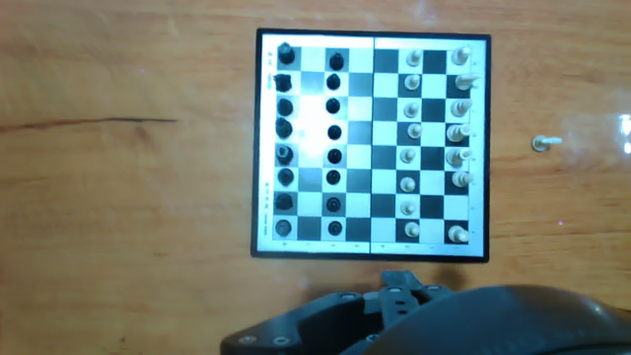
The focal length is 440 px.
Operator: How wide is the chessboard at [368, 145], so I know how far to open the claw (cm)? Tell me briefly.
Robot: About 22.0 centimetres across.
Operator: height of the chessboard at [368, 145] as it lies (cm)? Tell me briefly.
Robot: Its top is 2.8 centimetres up.
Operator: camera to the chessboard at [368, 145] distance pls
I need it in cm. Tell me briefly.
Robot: Close to 41.6 centimetres.
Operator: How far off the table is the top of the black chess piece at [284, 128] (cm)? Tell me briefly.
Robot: It reaches 2.3 centimetres.
